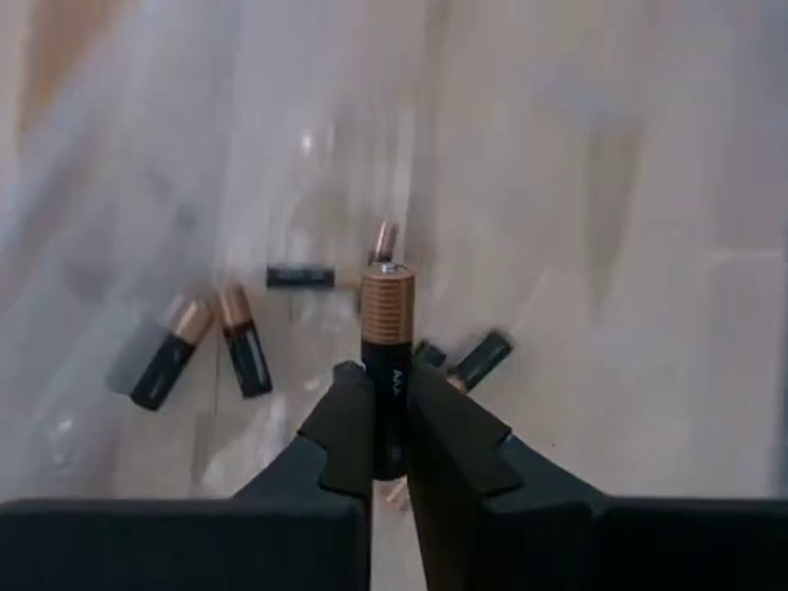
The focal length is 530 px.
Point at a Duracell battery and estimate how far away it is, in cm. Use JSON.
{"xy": [142, 376], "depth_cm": 23.1}
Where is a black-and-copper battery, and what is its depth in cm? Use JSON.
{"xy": [233, 304], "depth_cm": 24.1}
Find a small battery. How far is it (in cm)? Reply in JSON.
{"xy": [490, 353], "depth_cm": 26.0}
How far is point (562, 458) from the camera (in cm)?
28.2
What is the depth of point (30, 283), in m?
0.23
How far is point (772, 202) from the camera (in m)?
0.31
